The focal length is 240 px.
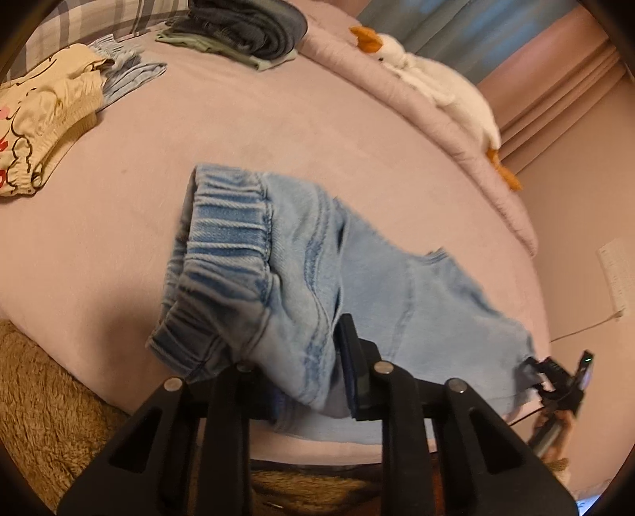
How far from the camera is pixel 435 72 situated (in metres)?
0.58

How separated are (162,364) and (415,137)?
23.89 inches

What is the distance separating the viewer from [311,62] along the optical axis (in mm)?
426

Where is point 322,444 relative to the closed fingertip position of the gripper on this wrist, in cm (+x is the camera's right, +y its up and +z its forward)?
(0.3, -9.3, 0.4)

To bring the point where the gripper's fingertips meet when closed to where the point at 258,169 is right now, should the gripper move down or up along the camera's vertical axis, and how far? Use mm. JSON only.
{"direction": "up", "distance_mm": 115}

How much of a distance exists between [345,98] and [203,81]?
10.86 inches

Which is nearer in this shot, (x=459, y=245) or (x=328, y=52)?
(x=459, y=245)

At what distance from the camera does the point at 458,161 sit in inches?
22.98

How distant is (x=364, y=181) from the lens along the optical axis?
278 millimetres

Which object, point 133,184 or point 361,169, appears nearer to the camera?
point 133,184

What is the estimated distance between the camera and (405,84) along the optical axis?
1.623ft

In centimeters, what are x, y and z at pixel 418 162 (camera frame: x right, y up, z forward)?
(19.3, 19.0, 41.8)

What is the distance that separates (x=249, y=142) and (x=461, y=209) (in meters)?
0.43

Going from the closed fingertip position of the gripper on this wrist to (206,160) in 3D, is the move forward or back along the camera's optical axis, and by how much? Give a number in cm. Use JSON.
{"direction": "forward", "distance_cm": 4.5}

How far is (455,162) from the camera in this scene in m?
0.59

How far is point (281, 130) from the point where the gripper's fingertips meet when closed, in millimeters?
218

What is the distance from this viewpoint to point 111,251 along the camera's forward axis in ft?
0.36

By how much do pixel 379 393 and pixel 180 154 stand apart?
0.21 m

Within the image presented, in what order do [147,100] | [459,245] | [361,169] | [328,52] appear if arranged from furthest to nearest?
1. [328,52]
2. [459,245]
3. [361,169]
4. [147,100]

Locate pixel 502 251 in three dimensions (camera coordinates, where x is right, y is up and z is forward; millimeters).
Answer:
(486, 24, 509)

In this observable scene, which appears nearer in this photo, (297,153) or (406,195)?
(297,153)

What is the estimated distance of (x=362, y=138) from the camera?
33.7 cm

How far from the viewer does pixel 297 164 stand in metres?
0.23

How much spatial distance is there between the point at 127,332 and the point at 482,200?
2.633ft

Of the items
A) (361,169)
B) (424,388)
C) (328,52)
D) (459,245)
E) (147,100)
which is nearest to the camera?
(424,388)

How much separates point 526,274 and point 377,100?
713 mm

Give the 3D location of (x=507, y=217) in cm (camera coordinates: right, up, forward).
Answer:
(68.2, 15.6, 67.7)
